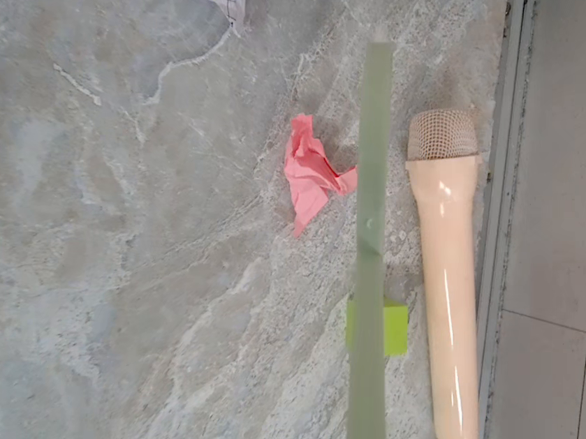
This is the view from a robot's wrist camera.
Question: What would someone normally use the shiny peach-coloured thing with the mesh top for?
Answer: It looks like a microphone, which is normally used to pick up or amplify someone's voice.

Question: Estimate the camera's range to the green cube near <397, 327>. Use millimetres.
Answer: 289mm

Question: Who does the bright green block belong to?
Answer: Can't tell from the photo.

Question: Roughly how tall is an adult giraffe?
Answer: An adult giraffe usually stands about 4.3 to 5.5 metres tall.

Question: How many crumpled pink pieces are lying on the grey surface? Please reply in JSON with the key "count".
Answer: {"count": 1}

